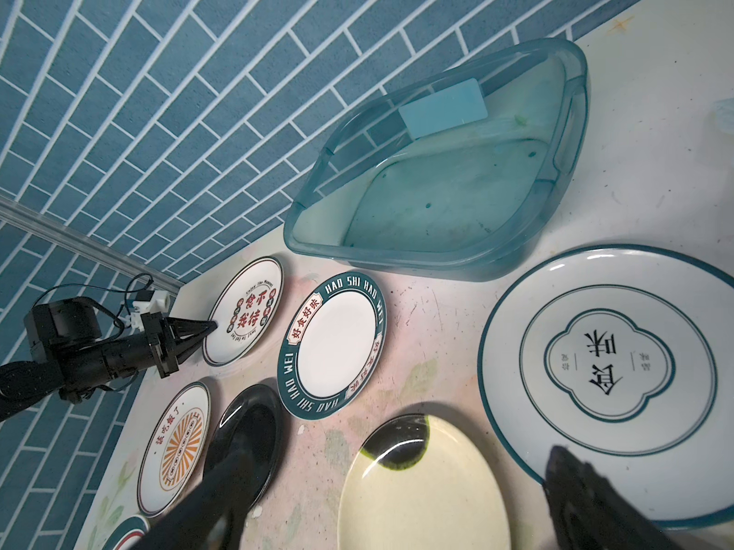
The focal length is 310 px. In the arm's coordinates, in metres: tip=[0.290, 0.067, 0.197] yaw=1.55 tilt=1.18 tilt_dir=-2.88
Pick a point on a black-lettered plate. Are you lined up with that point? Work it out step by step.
Black-lettered plate: at (641, 362)
Going straight down, the gripper lands at: (539, 498)
Gap right in the picture ≈ 0.092 m
Gap up in the picture ≈ 0.074 m
Picture right, in the arm's axes = (cos(yaw), sin(yaw)) = (cos(1.55), sin(1.55)) = (0.021, 1.000)
Picture up, in the arm's axes = (-sin(yaw), cos(yaw)) = (-1.000, 0.021)
Move = gap right · picture right + gap up · picture up = 0.092 · (0.021, 1.000) + 0.074 · (-1.000, 0.021) = (-0.072, 0.094) m
Target = tip + move = (0.290, 0.067) + (-0.072, 0.094) = (0.218, 0.161) m
Distance to move = √((-0.072)² + 0.094²) = 0.118 m
Lined up (within 0.02 m)? 0.118 ≥ 0.02, so no
